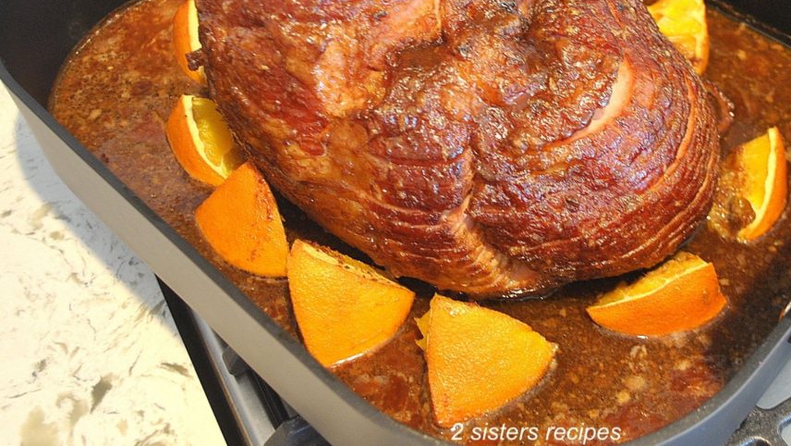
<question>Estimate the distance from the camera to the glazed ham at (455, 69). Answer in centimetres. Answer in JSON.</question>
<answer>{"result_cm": 68.7}</answer>
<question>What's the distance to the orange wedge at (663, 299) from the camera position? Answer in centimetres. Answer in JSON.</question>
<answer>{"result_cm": 72.1}</answer>
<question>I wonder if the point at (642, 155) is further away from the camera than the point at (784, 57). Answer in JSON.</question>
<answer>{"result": false}</answer>
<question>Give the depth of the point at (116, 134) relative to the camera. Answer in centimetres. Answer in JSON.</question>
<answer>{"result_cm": 84.2}</answer>
